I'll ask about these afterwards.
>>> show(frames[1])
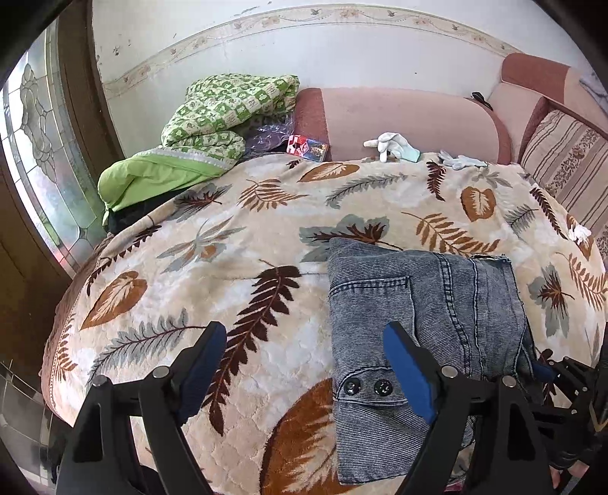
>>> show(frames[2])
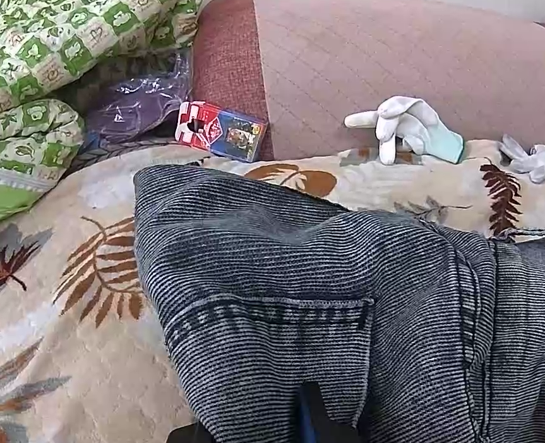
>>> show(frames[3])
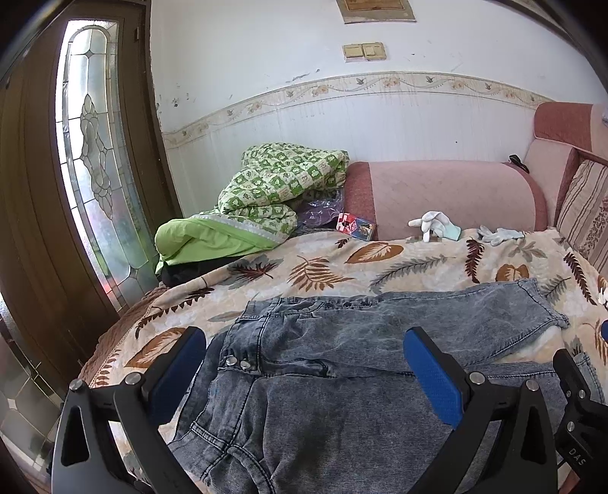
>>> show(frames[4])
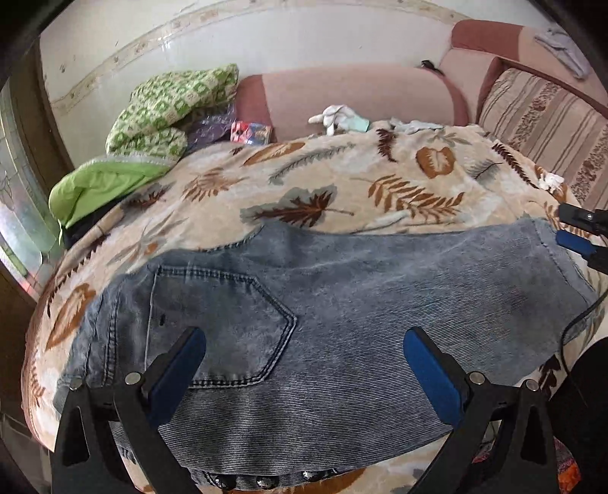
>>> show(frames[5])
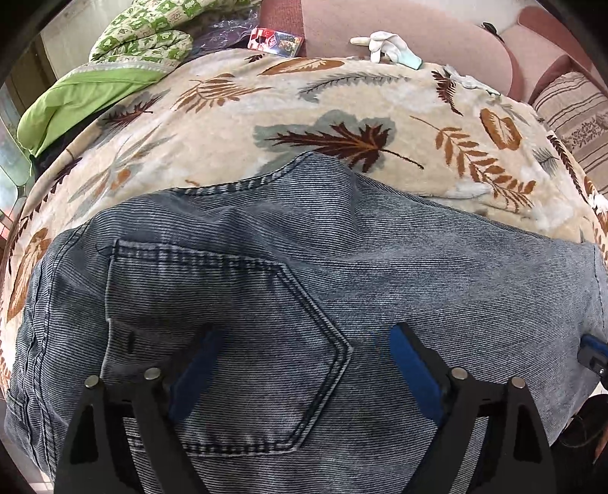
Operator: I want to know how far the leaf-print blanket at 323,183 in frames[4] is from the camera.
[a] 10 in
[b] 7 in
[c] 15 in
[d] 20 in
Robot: [c] 15 in
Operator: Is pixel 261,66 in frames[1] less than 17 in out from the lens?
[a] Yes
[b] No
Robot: [b] No
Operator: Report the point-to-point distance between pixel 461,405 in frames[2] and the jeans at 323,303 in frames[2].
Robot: 2 in
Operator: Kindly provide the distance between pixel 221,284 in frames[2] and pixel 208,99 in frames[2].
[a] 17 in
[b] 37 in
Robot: [a] 17 in
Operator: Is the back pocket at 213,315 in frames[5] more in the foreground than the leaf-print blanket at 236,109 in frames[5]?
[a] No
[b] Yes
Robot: [b] Yes
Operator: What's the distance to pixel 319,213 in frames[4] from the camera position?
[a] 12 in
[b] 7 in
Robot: [a] 12 in
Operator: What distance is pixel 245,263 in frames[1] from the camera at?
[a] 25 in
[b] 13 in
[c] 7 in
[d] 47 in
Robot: [b] 13 in
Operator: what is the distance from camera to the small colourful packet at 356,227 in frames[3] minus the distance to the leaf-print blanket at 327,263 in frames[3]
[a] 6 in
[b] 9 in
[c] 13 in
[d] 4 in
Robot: [d] 4 in
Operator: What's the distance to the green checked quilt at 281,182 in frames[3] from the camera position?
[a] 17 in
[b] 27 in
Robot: [b] 27 in
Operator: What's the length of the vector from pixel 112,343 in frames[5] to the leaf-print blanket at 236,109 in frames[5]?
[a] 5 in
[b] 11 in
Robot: [b] 11 in
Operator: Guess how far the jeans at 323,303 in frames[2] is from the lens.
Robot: 5 in
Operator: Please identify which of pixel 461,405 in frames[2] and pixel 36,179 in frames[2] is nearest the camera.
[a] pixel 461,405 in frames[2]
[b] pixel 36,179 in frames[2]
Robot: [a] pixel 461,405 in frames[2]
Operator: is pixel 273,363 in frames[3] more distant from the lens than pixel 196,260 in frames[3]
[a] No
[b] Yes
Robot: [a] No
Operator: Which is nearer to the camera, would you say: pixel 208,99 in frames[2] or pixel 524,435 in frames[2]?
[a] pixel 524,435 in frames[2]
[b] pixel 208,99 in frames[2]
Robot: [a] pixel 524,435 in frames[2]
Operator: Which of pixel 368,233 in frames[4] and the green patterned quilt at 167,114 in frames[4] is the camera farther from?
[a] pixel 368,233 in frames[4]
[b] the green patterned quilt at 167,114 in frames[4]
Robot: [b] the green patterned quilt at 167,114 in frames[4]
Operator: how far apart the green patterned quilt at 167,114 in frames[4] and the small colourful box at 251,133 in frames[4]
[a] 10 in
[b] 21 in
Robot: [a] 10 in
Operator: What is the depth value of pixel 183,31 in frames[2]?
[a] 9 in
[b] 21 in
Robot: [b] 21 in
